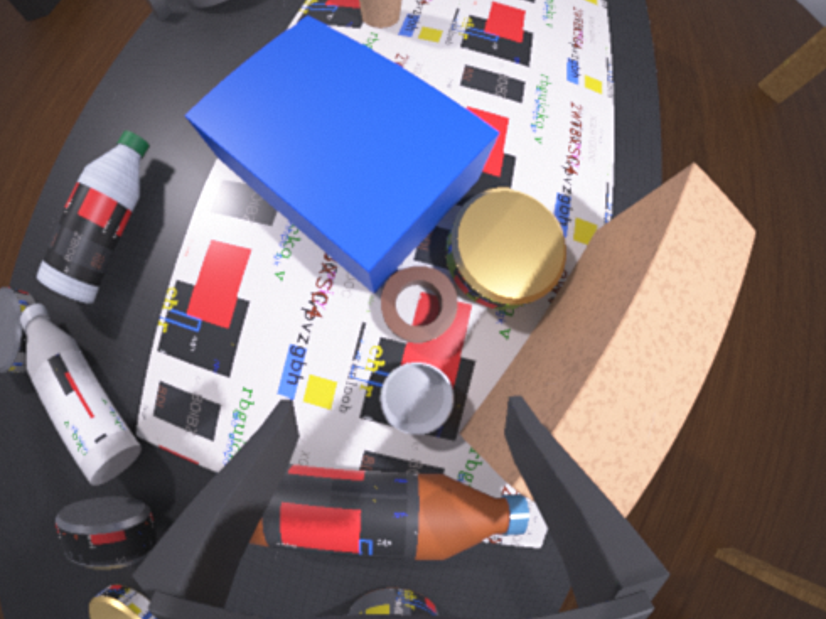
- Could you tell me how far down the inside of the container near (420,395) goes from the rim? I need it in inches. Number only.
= 0.9
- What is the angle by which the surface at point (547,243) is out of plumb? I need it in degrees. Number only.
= 90
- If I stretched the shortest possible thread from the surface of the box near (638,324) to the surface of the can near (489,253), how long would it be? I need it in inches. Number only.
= 0.5
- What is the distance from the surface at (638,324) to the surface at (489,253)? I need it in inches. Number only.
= 4.7
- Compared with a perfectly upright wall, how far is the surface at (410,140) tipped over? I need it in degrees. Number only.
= 90
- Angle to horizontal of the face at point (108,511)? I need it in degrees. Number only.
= 90
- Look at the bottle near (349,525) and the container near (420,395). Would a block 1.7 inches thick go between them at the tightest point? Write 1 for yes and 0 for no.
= 0
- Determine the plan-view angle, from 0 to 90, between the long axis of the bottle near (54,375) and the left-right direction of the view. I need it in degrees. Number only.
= 45
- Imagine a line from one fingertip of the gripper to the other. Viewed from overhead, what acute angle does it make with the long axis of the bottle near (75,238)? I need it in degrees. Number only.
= 67
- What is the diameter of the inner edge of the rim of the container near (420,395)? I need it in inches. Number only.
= 1.8
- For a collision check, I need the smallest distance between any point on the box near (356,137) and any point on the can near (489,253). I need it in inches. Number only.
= 0.4
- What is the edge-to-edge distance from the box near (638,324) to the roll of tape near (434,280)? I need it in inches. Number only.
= 2.1
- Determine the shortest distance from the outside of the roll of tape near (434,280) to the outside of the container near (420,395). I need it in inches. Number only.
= 0.6
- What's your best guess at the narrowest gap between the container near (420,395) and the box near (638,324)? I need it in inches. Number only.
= 0.7
